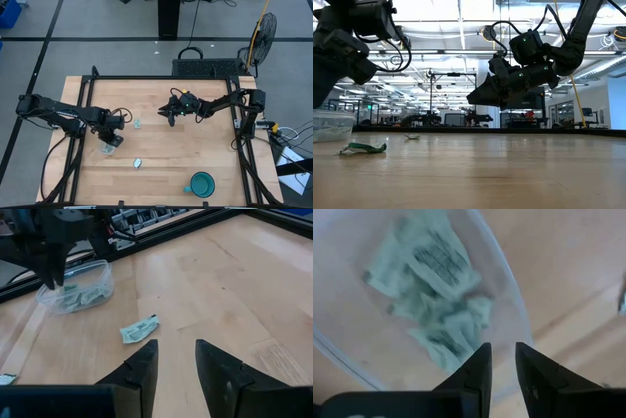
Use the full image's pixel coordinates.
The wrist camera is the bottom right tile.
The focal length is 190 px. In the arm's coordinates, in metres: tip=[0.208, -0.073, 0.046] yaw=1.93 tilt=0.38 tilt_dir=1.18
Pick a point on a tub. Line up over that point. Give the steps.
Tub: pixel (333, 348)
Going straight down, the gripper lands at: (483, 311)
Error right in the picture ≈ -0.111 m
Error up in the picture ≈ -0.016 m
Picture right, in the arm's axes = (cos(yaw), sin(yaw)) = (cos(1.93), sin(1.93)) = (-0.352, 0.936)
Picture up, in the arm's axes = (-sin(yaw), cos(yaw)) = (-0.936, -0.352)
Move = error right × picture right + error up × picture up = -0.111 × (-0.352, 0.936) + (-0.016) × (-0.936, -0.352) = (0.054, -0.098) m
Target = tip + move = (0.208, -0.073) + (0.054, -0.098) = (0.262, -0.171) m
Distance to move = √(0.054² + (-0.098)²) = 0.112 m
Lined up before moving (within 0.02 m)? 0.112 ≥ 0.02, so no
